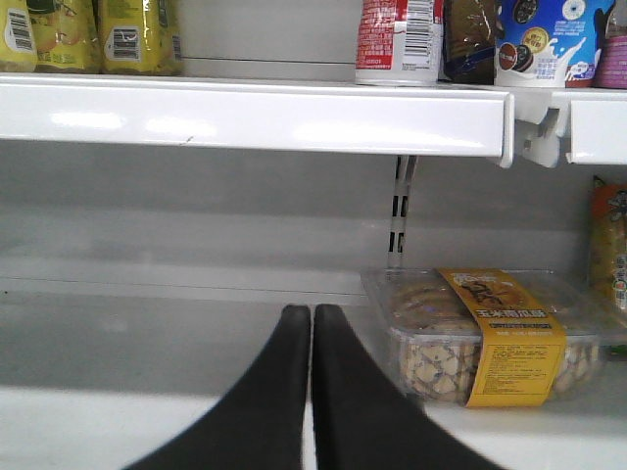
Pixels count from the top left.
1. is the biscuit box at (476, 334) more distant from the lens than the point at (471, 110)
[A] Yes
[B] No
A
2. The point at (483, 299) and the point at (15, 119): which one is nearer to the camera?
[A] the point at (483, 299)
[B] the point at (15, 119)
B
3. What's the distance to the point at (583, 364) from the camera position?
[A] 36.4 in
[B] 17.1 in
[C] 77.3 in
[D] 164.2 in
B
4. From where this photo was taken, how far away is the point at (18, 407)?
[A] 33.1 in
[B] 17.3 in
B
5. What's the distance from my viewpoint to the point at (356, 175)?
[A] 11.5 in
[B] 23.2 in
B
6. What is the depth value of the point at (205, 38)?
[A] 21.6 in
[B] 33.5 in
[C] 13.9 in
A
